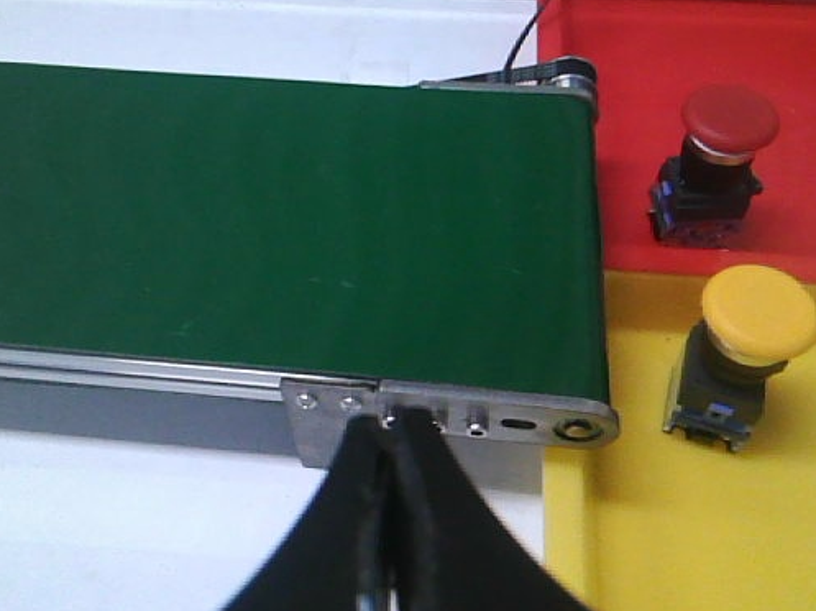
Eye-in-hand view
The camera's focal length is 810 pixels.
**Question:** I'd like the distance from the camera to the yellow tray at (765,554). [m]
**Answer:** 0.301 m

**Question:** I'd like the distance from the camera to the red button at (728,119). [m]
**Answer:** 0.331 m

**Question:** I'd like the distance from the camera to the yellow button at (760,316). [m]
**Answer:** 0.275 m

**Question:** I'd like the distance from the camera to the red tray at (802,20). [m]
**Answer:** 0.488 m

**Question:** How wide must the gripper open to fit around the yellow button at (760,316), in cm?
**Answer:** 3.6 cm

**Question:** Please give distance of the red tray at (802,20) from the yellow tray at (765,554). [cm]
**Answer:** 33.1 cm

